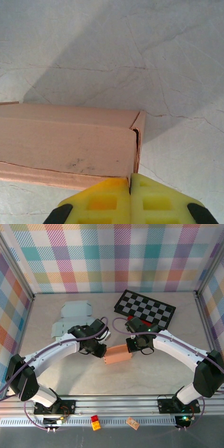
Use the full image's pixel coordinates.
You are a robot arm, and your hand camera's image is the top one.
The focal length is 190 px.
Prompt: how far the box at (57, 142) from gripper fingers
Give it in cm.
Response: approximately 4.9 centimeters

